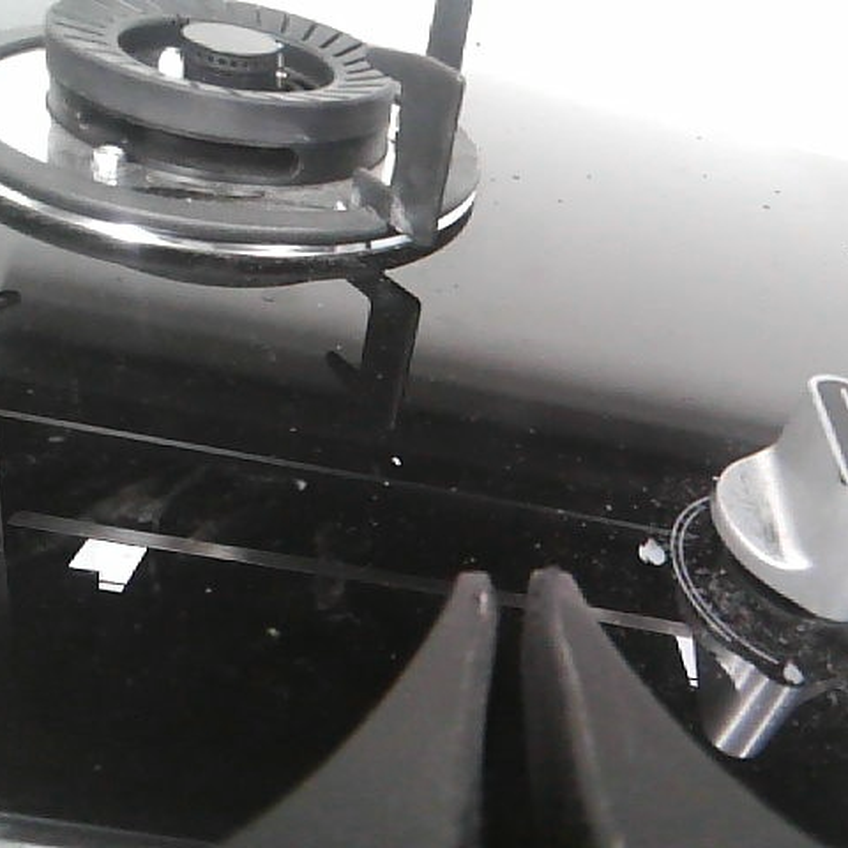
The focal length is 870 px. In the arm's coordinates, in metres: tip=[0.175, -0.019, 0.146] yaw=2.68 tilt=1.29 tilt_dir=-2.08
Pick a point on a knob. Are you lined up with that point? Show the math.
Knob: pixel (820, 502)
Spot straight below the gripper: (463, 778)
Gap right in the picture ≈ 0.061 m
Gap up in the picture ≈ 0.047 m
Picture right, in the arm's axes = (cos(yaw), sin(yaw)) = (cos(2.68), sin(2.68)) = (-0.895, 0.445)
Picture up, in the arm's axes = (-sin(yaw), cos(yaw)) = (-0.445, -0.895)
Move = gap right × picture right + gap up × picture up = 0.061 × (-0.895, 0.445) + 0.047 × (-0.445, -0.895) = (-0.076, -0.015) m
Target = tip + move = (0.175, -0.019) + (-0.076, -0.015) = (0.099, -0.034) m
Length of the move = √((-0.076)² + (-0.015)²) = 0.077 m
Lined up (within 0.02 m)? 0.077 ≥ 0.02, so no
